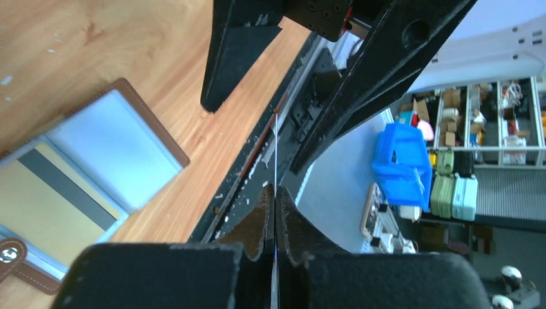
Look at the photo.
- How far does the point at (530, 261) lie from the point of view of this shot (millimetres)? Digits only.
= 3270
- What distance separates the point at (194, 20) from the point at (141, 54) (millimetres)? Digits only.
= 86
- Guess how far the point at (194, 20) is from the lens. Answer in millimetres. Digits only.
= 325
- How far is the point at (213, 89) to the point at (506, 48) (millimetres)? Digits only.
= 394
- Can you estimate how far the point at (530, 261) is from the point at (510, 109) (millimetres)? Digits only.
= 2280
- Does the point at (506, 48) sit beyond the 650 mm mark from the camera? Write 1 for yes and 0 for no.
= 0
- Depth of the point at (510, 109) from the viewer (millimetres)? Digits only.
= 4248
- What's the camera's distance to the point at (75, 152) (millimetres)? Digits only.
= 220
